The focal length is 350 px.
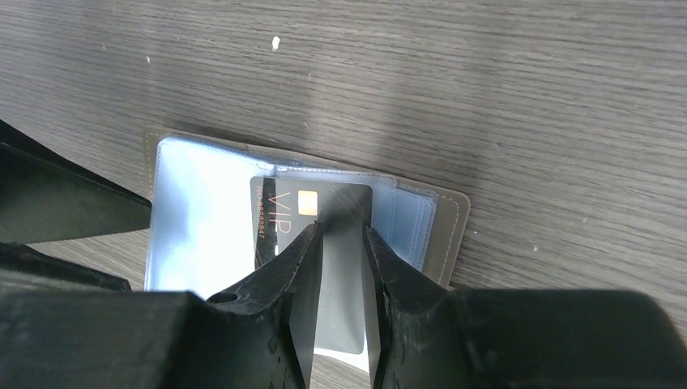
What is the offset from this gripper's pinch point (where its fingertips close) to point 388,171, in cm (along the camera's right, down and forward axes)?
(2.1, -2.7, -0.4)

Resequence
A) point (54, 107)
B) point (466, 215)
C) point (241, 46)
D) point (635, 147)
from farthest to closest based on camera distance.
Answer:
point (54, 107), point (241, 46), point (466, 215), point (635, 147)

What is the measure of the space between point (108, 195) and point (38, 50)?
146 mm

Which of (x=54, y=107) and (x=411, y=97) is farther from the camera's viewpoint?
(x=54, y=107)

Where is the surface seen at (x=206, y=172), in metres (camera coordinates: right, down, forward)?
(-0.072, -0.012, 0.181)

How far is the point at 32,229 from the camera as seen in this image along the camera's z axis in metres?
0.150

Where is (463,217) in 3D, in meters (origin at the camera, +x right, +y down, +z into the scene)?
(0.047, 0.009, 0.138)

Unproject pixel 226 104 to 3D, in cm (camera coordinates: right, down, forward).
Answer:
(-5.8, -4.4, 17.0)

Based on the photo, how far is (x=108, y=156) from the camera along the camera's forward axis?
0.715ft

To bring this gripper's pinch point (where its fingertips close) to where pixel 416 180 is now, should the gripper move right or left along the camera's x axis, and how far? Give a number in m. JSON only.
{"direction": "right", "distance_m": 0.032}

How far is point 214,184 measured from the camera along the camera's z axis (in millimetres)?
181

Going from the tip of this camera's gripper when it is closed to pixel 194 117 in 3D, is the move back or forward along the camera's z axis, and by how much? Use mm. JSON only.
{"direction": "forward", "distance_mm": 31}

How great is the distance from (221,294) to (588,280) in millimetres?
126

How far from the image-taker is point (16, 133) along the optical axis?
0.138 meters

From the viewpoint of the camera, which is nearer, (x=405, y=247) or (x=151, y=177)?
(x=405, y=247)

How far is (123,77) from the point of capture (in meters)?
0.193

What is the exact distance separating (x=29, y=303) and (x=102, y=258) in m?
0.267

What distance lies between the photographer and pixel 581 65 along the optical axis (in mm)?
110

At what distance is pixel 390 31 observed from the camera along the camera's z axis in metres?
0.131

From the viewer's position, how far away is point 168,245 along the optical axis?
0.204 m

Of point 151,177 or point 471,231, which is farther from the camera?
point 151,177

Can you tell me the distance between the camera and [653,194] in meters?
0.111

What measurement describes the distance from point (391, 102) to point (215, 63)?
3.52 inches

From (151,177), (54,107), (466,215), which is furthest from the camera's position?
(54,107)

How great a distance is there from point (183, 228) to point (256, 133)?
0.246 feet

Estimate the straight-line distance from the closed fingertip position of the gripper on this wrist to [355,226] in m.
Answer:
0.009

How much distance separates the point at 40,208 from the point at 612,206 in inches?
8.64
